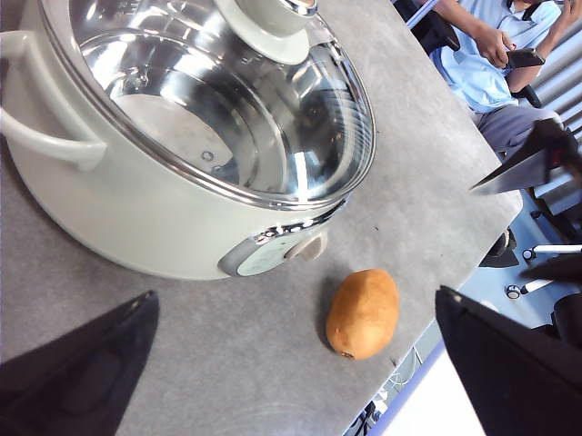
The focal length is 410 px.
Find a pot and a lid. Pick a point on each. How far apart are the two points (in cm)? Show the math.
Pot: at (156, 94), depth ~ 39.2 cm
Lid: at (275, 135), depth ~ 39.3 cm
Difference across the image ~ 11.9 cm
Depth difference = 39.3 - 39.2 = 0.1 cm
Distance = sqrt(difference across the image**2 + depth difference**2) = sqrt(11.9**2 + 0.1**2) = 11.9 cm
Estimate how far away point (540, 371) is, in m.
0.073
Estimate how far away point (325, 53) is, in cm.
35.0
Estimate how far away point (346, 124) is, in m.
0.336
